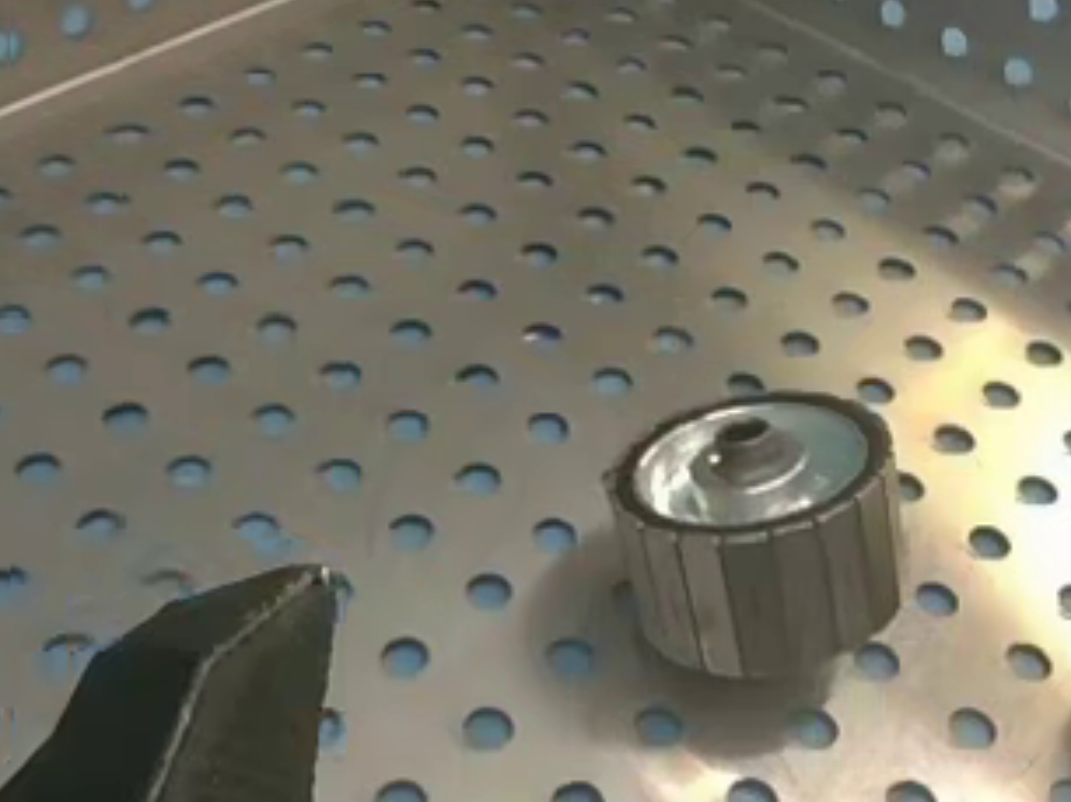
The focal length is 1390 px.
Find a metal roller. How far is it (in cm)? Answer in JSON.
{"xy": [754, 502], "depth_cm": 16.9}
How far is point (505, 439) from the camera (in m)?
0.209
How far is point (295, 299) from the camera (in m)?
0.228
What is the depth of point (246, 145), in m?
0.256
